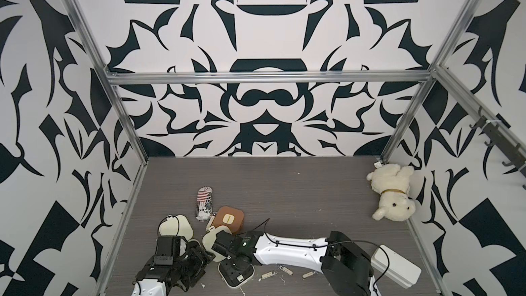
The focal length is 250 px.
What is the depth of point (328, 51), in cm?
89.5
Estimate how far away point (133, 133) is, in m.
1.13
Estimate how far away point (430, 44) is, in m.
0.88
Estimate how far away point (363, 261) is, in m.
0.54
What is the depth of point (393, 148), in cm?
120.0
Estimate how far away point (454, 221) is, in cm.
85.3
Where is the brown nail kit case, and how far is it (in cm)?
(233, 217), 99.8 cm
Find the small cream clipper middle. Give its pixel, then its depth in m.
(285, 269), 0.880 m
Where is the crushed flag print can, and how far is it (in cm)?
(204, 204), 101.7 cm
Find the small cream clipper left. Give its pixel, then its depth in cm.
(267, 275), 87.7 cm
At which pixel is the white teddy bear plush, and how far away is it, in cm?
(391, 182), 103.0 cm
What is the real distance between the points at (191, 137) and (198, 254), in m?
0.60
